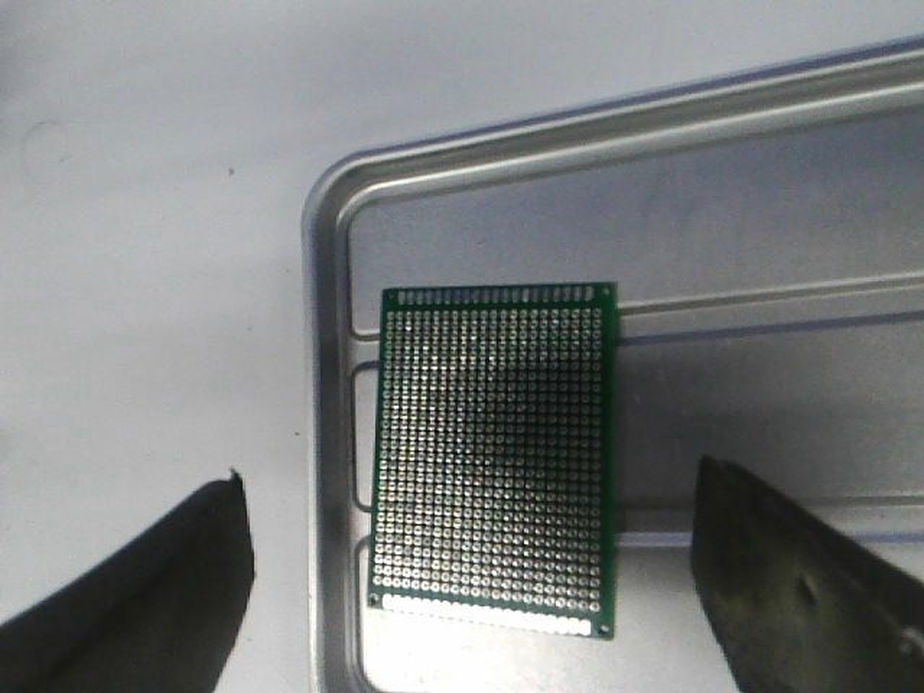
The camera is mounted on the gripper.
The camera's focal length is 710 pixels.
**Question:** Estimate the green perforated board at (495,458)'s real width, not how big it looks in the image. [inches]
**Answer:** approx. 2 inches

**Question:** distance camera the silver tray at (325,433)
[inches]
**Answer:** approx. 7 inches

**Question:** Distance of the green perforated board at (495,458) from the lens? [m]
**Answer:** approx. 0.17 metres

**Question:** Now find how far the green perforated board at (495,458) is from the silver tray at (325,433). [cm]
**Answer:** approx. 5 centimetres

